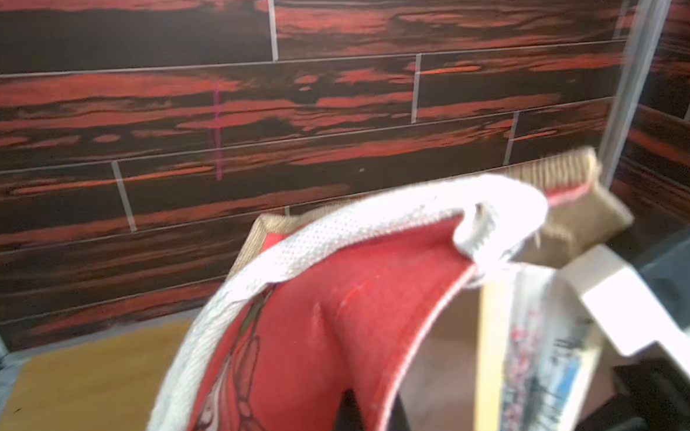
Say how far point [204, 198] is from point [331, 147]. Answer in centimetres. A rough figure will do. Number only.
21
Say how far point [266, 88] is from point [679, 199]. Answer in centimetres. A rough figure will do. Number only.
80
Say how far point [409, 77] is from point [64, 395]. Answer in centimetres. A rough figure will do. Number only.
65
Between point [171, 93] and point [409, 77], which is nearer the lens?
point [171, 93]
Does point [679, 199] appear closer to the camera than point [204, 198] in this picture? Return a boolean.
false
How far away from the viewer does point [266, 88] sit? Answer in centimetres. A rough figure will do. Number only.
55
